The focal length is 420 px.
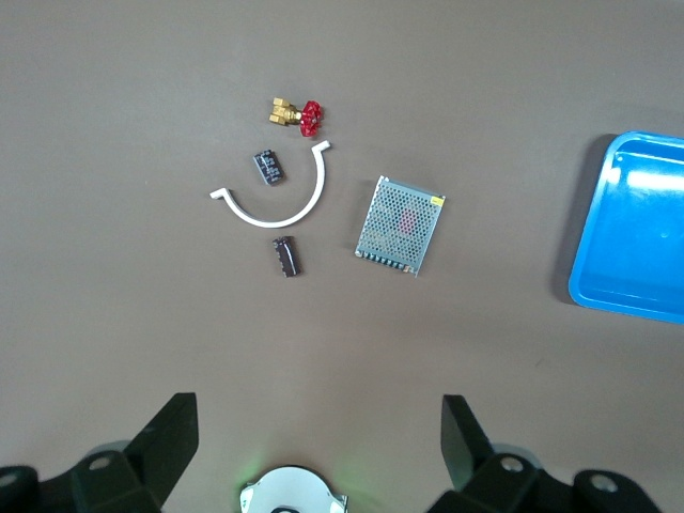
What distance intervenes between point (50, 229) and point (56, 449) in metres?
0.411

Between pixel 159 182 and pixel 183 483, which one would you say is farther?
pixel 183 483

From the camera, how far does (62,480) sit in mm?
105

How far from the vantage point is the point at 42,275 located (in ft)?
2.285

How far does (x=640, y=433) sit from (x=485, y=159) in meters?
0.537

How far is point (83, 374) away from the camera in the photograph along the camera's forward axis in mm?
728

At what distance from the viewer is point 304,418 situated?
72.4cm

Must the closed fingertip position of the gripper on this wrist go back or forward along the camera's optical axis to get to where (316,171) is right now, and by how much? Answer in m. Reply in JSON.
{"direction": "forward", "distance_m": 0.480}

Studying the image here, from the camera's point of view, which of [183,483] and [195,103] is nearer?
[195,103]

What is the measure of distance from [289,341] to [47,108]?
532 millimetres

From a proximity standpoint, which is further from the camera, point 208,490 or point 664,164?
point 208,490

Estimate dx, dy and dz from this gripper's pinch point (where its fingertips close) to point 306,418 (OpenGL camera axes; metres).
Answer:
(-0.058, -0.213, -0.559)

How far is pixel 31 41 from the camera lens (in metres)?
0.628

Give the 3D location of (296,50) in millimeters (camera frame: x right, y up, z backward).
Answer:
(-73, 313, -612)

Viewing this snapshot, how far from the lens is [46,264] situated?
2.272 ft

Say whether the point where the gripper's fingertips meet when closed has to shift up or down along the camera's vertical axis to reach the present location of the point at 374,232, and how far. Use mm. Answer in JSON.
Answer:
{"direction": "up", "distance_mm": 106}

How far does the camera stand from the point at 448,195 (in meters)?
0.640

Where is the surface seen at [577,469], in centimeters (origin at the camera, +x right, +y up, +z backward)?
(40.5, -36.4, -71.6)

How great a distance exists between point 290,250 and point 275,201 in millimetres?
82

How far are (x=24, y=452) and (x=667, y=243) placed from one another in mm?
1166

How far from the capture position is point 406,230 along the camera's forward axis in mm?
624

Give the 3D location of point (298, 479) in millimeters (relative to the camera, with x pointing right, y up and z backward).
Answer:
(-82, -385, -726)

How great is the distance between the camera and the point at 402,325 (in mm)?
683

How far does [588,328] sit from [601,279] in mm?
83

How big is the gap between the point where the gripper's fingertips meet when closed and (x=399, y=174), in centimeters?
52.1
